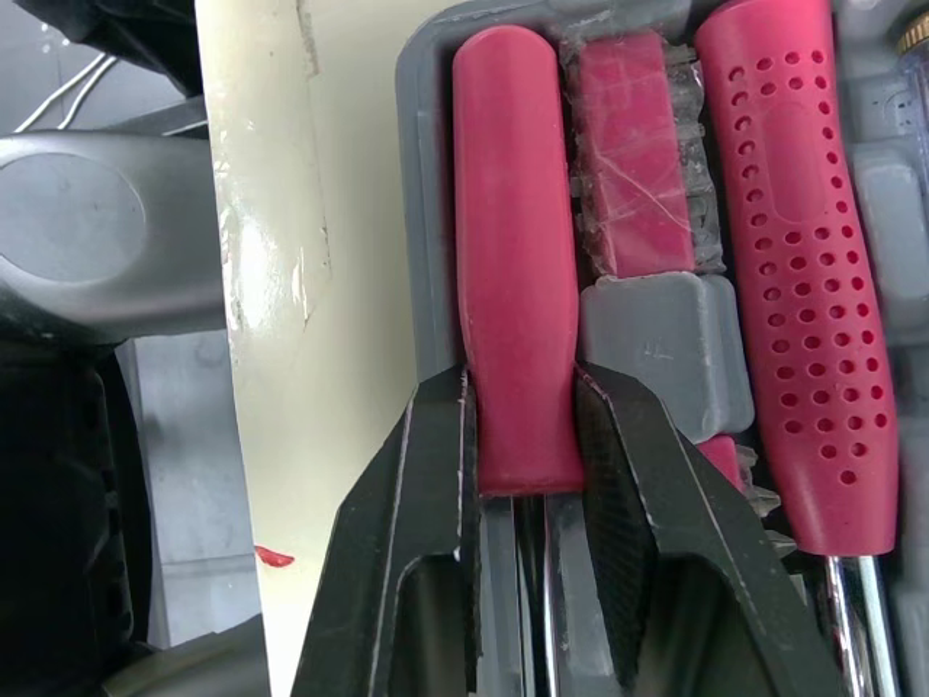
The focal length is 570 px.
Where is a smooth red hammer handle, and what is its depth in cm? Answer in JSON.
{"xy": [510, 247], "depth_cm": 9.4}
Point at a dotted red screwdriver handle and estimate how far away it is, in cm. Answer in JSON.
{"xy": [791, 292], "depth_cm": 9.6}
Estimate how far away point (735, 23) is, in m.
0.099
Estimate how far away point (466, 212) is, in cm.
9.9
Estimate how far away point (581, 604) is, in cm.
9.9
